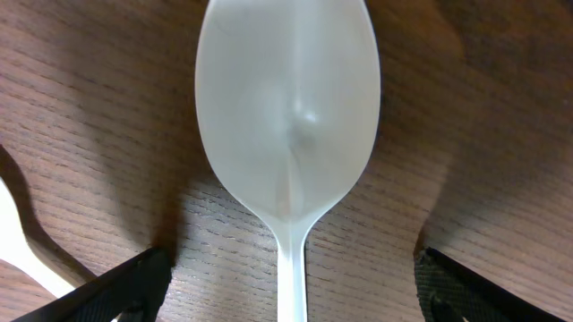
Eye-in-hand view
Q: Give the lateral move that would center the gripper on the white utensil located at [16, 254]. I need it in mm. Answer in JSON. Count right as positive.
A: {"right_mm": -82}
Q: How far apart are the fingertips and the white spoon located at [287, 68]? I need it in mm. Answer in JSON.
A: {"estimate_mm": 63}
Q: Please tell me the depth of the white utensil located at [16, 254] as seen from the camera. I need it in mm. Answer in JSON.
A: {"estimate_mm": 88}
